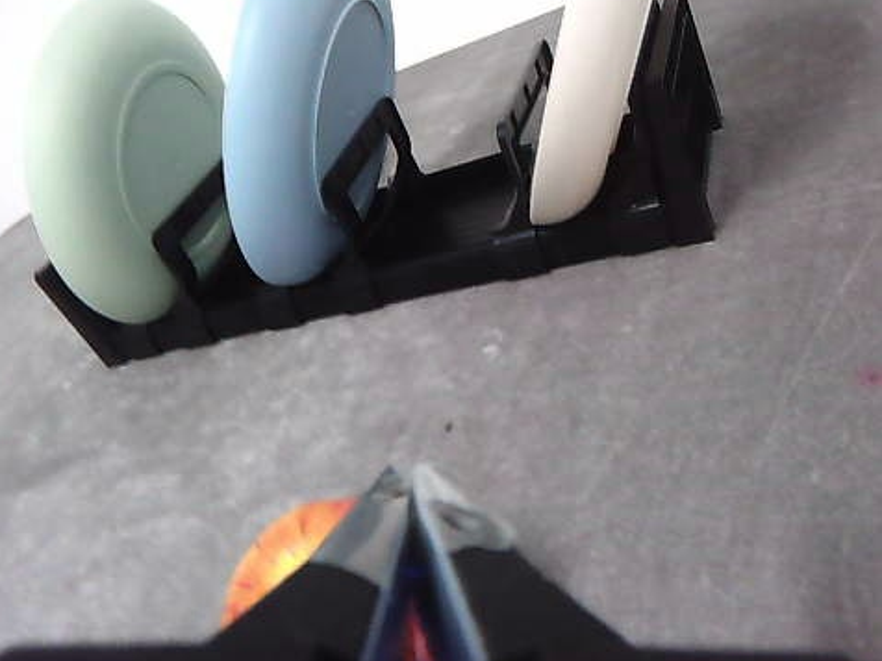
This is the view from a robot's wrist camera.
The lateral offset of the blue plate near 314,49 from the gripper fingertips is 45 mm to the left.
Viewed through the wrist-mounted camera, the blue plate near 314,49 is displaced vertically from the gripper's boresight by 51 mm up.
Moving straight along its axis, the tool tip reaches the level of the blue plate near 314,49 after 288 mm.
